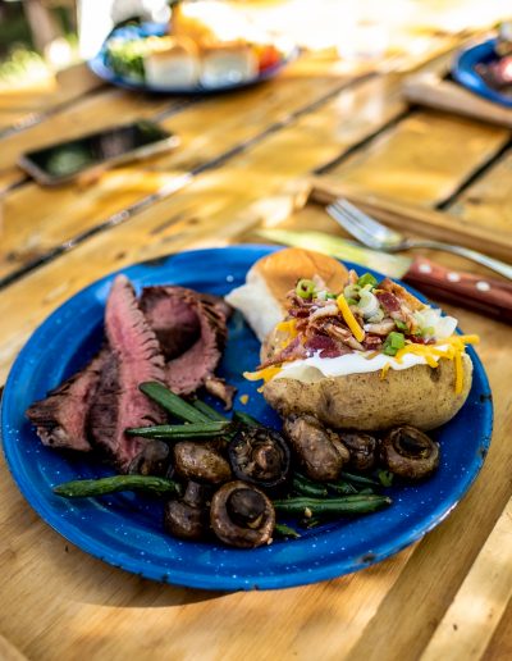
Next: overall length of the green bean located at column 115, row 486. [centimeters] Approximately 6.5 centimeters.
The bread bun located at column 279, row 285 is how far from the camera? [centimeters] Approximately 66.3 centimeters.
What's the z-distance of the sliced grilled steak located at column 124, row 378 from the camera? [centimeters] Approximately 62.4 centimeters.
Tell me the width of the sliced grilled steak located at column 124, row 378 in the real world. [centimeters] Approximately 3.7 centimeters.
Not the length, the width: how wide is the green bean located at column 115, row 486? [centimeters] Approximately 0.8 centimeters.
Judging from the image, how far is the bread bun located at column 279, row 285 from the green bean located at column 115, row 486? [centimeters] Approximately 18.0 centimeters.
